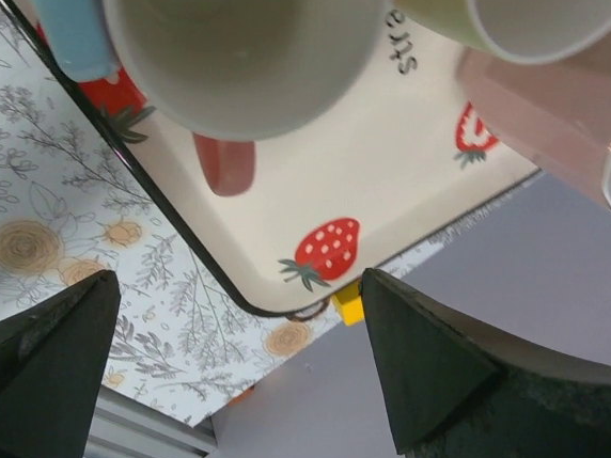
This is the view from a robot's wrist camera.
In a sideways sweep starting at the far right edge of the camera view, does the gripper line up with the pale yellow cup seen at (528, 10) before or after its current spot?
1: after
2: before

2: before

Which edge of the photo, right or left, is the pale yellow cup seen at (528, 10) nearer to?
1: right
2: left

1: right

